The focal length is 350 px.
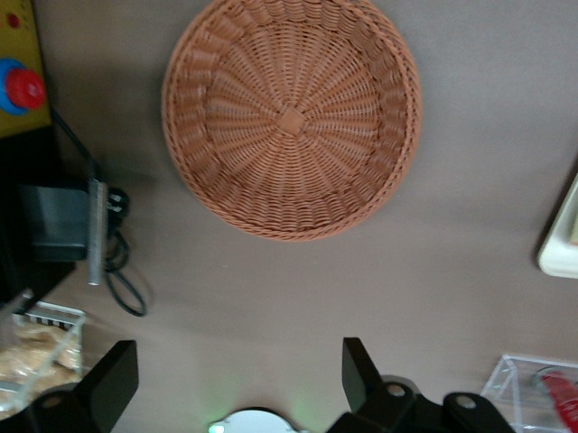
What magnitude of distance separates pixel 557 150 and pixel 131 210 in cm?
58.7

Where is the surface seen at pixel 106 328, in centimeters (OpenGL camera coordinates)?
(-33.3, -19.4, -62.6)

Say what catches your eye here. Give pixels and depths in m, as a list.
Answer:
- tray (562, 242): 0.498 m

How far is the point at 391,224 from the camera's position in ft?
1.650

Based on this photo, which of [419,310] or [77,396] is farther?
[419,310]

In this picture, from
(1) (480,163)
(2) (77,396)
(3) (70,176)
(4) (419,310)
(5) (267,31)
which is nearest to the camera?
(2) (77,396)

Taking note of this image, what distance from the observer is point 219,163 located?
465mm

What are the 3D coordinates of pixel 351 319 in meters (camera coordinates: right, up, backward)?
(0.100, -0.164, -0.583)

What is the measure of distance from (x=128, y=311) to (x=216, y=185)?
0.303m

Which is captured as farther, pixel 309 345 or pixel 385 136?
pixel 309 345

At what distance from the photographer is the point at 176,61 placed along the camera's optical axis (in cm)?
37.5

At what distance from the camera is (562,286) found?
1.745ft

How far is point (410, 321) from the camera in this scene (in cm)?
57.8

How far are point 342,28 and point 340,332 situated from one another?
0.456 meters

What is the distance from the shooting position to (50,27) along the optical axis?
0.417 m

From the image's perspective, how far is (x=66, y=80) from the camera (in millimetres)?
443

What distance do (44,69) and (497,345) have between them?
0.788 m

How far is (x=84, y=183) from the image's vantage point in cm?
45.1
